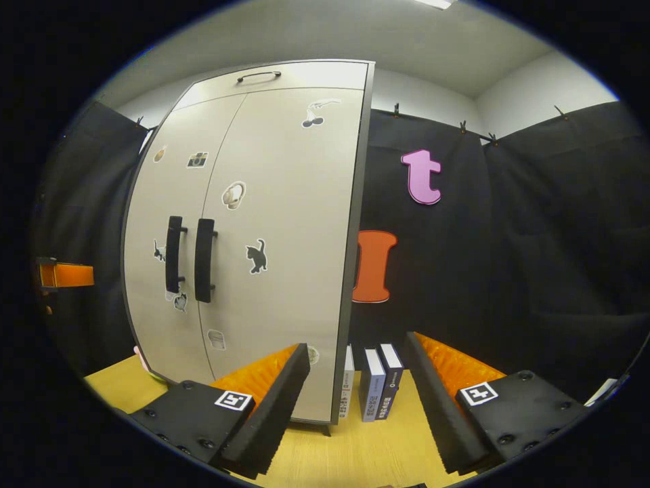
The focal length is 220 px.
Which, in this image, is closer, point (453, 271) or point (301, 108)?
point (301, 108)

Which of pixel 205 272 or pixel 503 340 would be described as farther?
pixel 503 340

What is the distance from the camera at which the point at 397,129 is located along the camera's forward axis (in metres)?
0.872

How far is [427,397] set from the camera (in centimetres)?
6.9

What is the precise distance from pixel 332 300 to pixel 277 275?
0.103 meters

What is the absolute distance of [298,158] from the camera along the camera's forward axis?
0.357 meters

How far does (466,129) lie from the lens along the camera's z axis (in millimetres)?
881

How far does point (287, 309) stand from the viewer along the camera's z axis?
0.348 meters

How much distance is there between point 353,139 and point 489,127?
125.9 centimetres

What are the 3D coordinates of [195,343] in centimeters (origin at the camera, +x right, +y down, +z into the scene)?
(-29.1, 23.9, 36.2)

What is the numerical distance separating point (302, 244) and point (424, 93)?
1448 mm

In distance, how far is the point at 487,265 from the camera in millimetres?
778

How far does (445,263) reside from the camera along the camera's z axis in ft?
2.682

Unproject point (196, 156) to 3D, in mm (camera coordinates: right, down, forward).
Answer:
(-283, -213, 371)

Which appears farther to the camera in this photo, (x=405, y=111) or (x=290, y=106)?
(x=405, y=111)

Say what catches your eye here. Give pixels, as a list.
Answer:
- yellow wooden table (349, 453)

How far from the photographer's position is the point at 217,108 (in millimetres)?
376

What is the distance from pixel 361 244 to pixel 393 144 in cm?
55.3
